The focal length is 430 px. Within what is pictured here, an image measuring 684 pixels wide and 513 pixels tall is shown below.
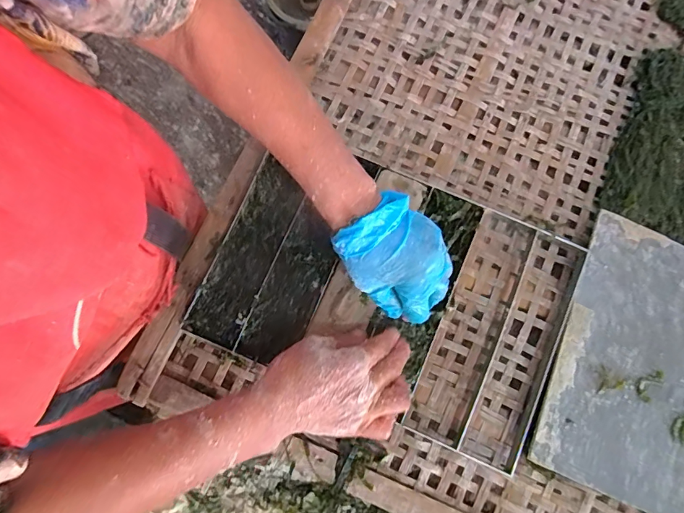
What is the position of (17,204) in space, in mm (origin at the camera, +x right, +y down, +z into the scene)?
(-133, -21, 177)

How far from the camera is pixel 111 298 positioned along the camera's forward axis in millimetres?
352

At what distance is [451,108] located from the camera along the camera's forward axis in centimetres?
52.0

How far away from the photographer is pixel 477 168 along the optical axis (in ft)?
1.662

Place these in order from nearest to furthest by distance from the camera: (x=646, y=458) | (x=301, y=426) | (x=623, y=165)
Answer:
(x=301, y=426) < (x=646, y=458) < (x=623, y=165)

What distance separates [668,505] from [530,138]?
0.407 m

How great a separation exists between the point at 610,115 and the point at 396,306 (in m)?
0.374

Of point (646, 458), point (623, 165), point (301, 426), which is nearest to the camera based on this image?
point (301, 426)

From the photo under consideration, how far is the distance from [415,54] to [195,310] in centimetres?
40.6

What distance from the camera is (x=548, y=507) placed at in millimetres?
443

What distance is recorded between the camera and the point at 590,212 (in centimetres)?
50.1

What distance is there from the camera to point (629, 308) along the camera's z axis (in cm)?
45.5

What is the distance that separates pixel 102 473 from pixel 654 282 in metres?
0.540

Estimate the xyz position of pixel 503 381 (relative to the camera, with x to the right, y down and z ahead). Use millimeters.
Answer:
(171, 132, 457)

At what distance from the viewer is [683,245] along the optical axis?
1.568 feet

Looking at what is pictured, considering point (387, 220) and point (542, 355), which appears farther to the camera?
point (542, 355)

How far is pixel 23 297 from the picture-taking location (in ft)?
0.646

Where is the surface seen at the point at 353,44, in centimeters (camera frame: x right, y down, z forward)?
(1.4, -26.8, 54.7)

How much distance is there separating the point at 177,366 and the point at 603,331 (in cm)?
44.6

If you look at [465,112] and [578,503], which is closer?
[578,503]

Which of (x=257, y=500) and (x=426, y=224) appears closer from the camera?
(x=426, y=224)

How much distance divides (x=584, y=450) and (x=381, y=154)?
0.374m

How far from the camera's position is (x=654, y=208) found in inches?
19.20
